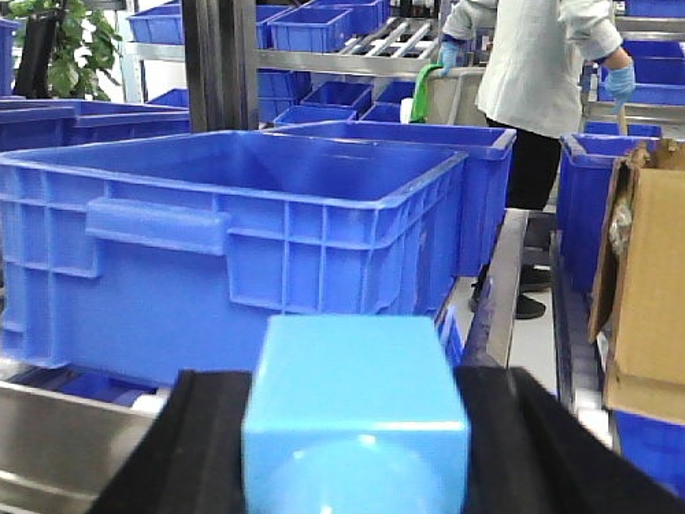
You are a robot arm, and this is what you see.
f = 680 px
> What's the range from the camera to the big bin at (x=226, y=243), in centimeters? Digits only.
46.1
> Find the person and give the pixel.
(x=534, y=51)
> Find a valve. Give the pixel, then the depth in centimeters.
Valve not visible
